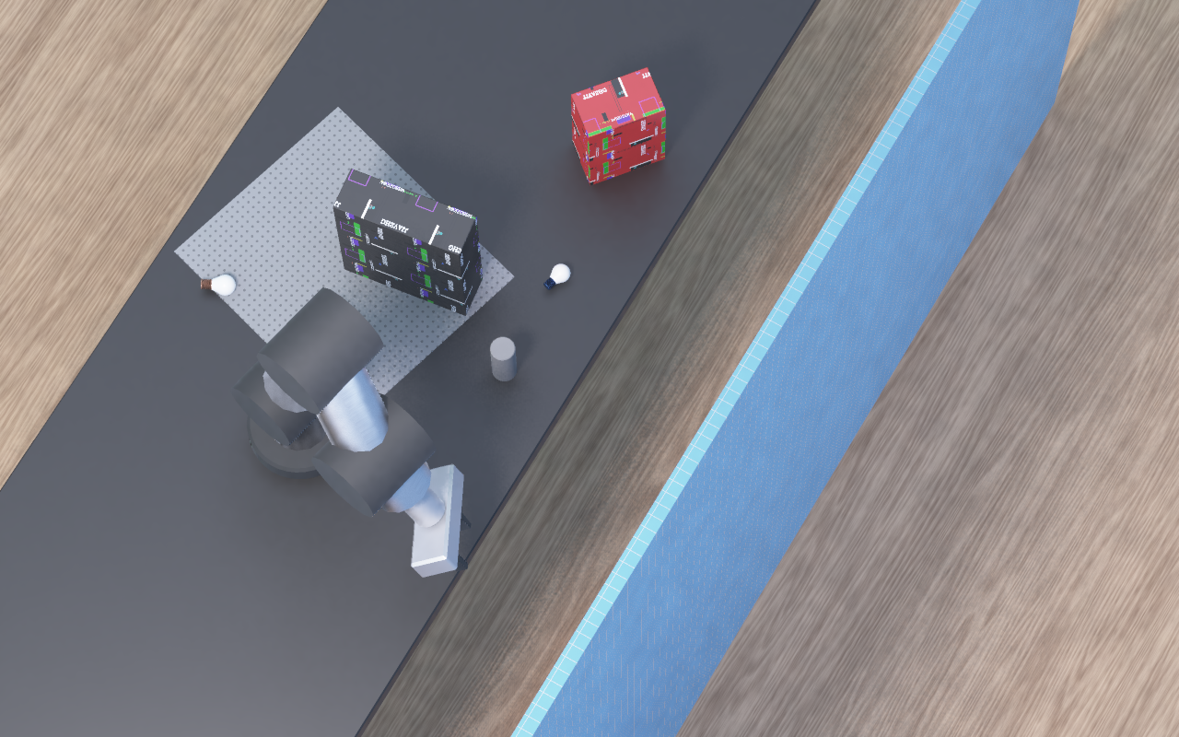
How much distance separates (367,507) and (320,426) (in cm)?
30.6

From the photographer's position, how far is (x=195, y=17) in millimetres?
6028

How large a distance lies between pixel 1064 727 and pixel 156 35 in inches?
65.61

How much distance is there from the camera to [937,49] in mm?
4777

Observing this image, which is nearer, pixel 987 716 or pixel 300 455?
pixel 300 455

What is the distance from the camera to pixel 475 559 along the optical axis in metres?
5.743

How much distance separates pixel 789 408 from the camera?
5055 millimetres

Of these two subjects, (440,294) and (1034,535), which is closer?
(440,294)

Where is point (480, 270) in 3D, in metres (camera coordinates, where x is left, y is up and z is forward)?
(0.138, 0.124, 5.172)

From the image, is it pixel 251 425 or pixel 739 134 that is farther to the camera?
pixel 739 134

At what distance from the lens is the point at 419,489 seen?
482.3cm

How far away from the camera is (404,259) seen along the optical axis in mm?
5087

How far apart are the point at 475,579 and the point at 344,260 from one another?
0.715 metres

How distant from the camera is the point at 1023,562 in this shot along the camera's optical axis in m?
5.733

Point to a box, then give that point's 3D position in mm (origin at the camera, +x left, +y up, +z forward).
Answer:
(618, 126), at (-36, 302, 5108)

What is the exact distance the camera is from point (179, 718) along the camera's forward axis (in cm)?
502.1

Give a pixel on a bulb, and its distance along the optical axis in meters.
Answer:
(557, 275), 5.190 meters

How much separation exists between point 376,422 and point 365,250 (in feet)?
1.395

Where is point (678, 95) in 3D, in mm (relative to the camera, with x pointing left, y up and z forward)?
(-115, 353, 5295)
